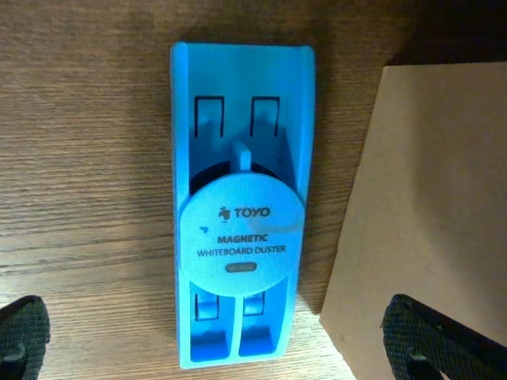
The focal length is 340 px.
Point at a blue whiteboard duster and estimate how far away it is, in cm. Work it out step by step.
Location: (243, 84)
Endpoints: (174, 205), (304, 205)
Span in pixels = 304 − 174 = 130 px
Real span ≈ 5.2 cm
Distance from the camera = focal length × real span / span in pixels = 340 × 5.2 / 130 = 13.6 cm
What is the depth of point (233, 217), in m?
0.136
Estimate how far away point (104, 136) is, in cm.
14.5
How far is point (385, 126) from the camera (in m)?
0.149
